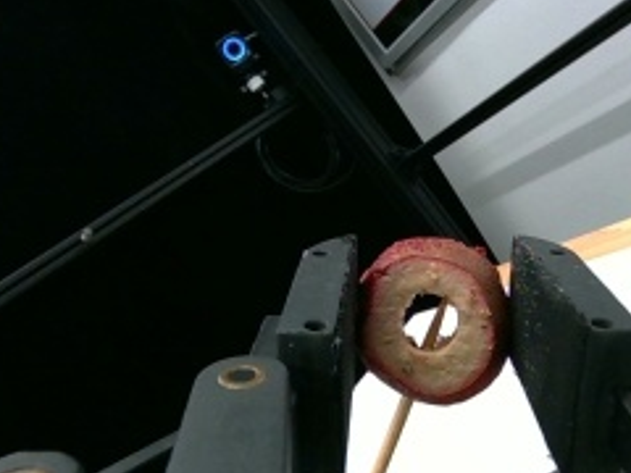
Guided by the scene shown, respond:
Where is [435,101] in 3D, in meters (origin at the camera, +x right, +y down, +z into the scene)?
(0.367, -0.410, 1.715)

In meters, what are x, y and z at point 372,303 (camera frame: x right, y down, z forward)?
(0.011, 0.012, 0.105)

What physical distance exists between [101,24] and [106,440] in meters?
0.942

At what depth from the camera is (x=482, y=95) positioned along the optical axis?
1.599m

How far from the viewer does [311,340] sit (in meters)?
0.075

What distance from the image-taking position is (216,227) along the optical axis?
1441 mm

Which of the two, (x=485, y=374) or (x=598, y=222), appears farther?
(x=598, y=222)

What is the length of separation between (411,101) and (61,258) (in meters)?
1.086

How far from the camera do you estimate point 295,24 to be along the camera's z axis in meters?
1.526

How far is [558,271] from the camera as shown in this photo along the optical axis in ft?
0.280

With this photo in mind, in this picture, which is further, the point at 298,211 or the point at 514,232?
the point at 514,232

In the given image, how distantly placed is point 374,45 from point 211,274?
2.801 feet

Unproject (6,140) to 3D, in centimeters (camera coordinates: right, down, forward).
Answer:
(-63.0, -19.7, 127.5)

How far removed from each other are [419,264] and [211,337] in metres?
1.321

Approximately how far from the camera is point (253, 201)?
59.24 inches

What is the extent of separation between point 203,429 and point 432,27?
1694 mm

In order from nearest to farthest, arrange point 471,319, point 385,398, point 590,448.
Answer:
point 590,448, point 471,319, point 385,398

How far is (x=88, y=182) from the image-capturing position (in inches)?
52.13

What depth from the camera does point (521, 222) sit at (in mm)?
1738

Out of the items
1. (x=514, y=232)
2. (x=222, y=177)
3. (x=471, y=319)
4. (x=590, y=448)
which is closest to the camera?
(x=590, y=448)

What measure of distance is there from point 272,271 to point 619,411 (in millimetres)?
1426

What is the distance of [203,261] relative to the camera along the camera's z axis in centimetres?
140.5

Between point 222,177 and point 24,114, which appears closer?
point 24,114
